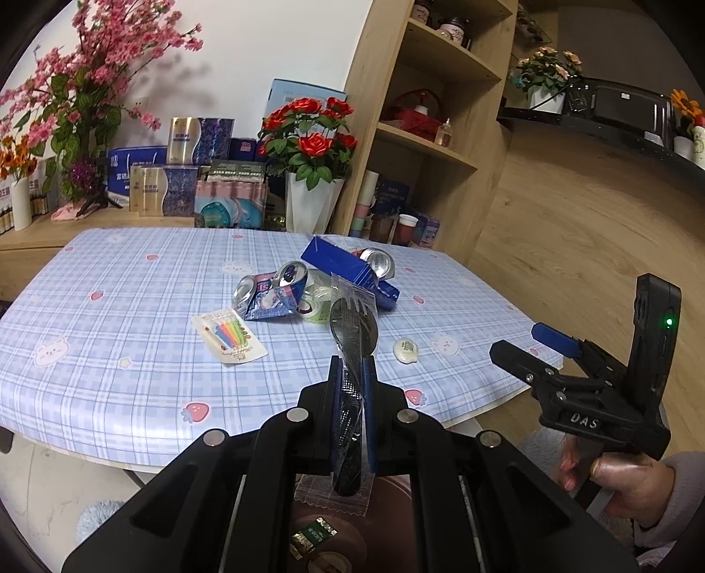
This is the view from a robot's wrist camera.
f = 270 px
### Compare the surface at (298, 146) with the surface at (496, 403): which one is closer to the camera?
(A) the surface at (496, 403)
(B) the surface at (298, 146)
(A) the surface at (496, 403)

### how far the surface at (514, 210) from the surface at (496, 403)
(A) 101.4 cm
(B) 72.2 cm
(B) 72.2 cm

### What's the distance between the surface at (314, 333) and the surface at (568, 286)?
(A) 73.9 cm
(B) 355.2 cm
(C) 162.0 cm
(A) 73.9 cm

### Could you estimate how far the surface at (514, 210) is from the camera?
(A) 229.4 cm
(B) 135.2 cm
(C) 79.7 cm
(C) 79.7 cm

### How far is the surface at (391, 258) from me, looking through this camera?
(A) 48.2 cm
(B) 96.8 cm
(A) 48.2 cm

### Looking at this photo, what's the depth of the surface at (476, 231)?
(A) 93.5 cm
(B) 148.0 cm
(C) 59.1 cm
(A) 93.5 cm

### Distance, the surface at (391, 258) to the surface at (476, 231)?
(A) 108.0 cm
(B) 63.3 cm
(B) 63.3 cm

